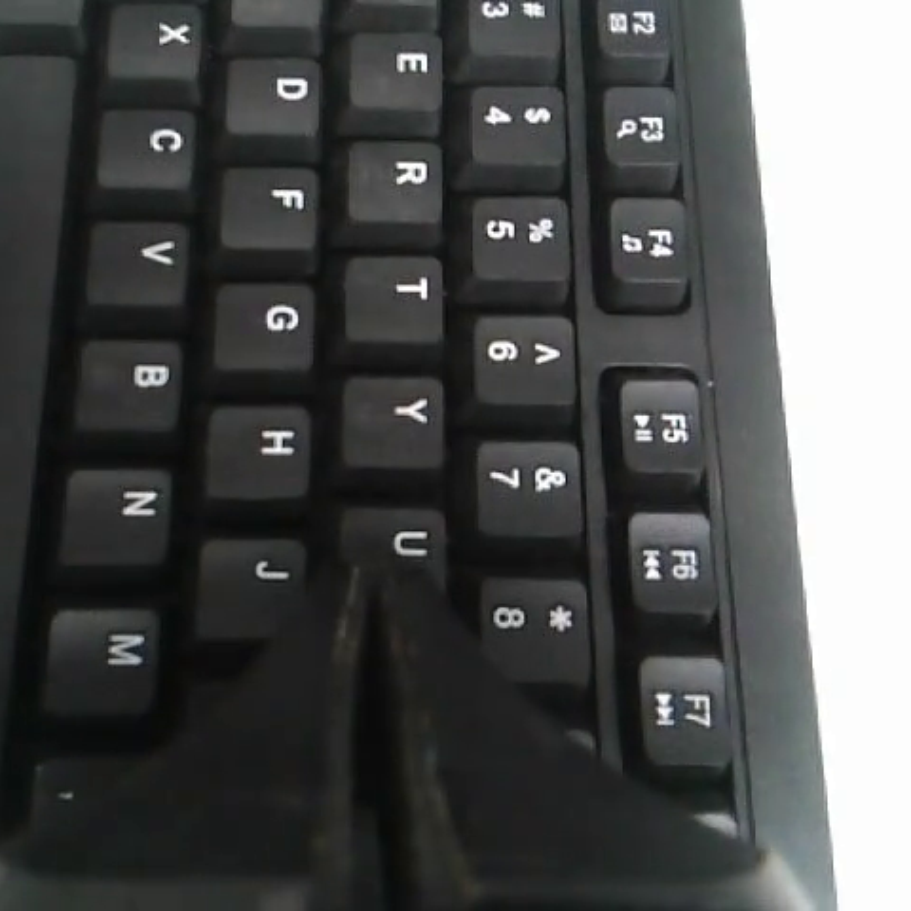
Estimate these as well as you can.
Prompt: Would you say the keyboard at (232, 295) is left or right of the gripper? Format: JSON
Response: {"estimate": "left"}

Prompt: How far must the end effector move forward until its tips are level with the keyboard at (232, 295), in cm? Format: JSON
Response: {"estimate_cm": 3.3}

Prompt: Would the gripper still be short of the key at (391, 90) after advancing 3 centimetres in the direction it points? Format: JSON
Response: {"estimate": true}

